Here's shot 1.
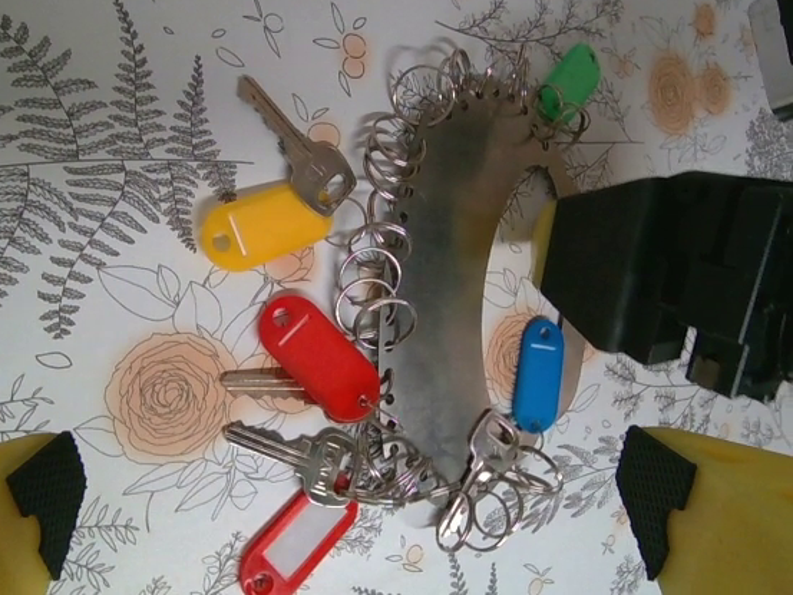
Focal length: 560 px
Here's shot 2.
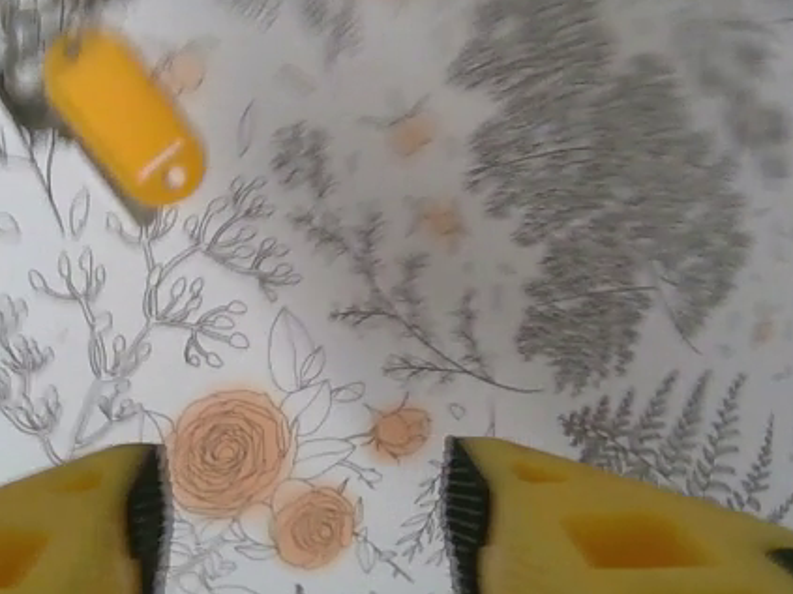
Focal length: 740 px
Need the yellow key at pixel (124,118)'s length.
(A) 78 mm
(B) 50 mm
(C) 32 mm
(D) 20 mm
B

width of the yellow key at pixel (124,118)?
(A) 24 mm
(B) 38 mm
A

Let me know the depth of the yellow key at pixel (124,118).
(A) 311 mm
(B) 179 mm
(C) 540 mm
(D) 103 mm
B

